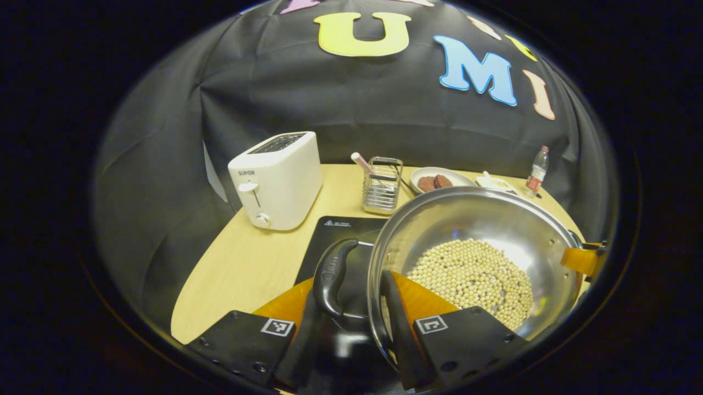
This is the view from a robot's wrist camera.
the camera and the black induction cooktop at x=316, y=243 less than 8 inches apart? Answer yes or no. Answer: no
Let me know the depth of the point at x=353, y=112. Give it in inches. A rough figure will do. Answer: ~20 inches
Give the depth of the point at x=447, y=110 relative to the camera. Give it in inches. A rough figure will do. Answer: ~18 inches
